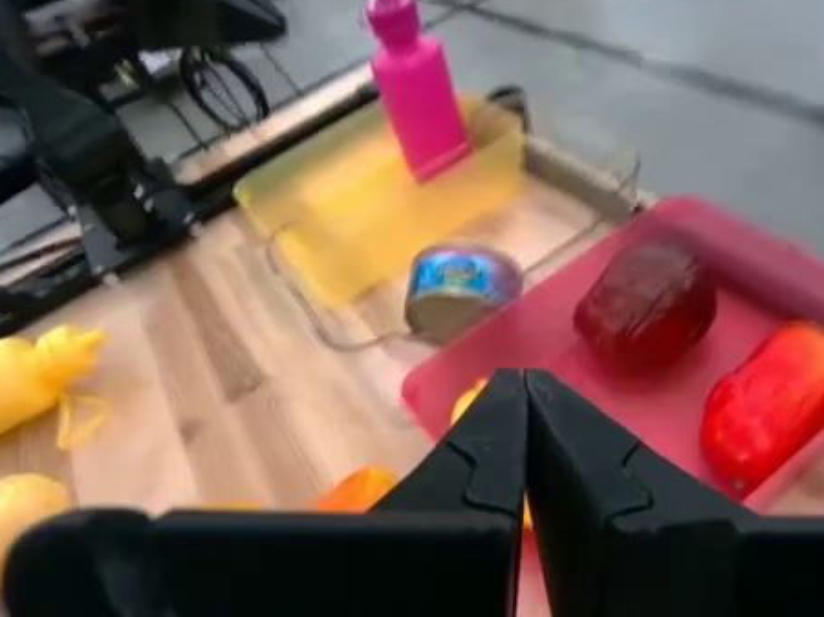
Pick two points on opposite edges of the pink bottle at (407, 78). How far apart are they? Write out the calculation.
Actual span ≈ 7.0 cm
Edge pixels: (377, 87), (448, 67)
Span in the image = √((448 - 377)² + (87 - 67)²) = 74 px
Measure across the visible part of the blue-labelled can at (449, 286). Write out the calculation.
Actual span ≈ 8.3 cm
Edge pixels: (405, 316), (501, 253)
Span in the image = √((501 - 405)² + (316 - 253)²) = 115 px
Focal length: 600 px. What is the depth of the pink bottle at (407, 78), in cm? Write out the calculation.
Distance = focal length · actual span / span in the image = 600 · 7.0 / 74 = 56.8 cm
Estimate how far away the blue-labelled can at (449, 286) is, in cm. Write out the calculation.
Distance = focal length · actual span / span in the image = 600 · 8.3 / 115 = 43.3 cm
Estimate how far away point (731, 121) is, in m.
2.020
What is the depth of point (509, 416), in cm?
8.3
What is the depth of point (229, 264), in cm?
63.4
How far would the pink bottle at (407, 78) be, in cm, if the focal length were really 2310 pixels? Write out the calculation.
Distance = focal length · actual span / span in the image = 2310 · 7.0 / 74 = 218.5 cm
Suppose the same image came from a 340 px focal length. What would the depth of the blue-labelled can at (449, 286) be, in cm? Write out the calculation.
Distance = focal length · actual span / span in the image = 340 · 8.3 / 115 = 24.5 cm
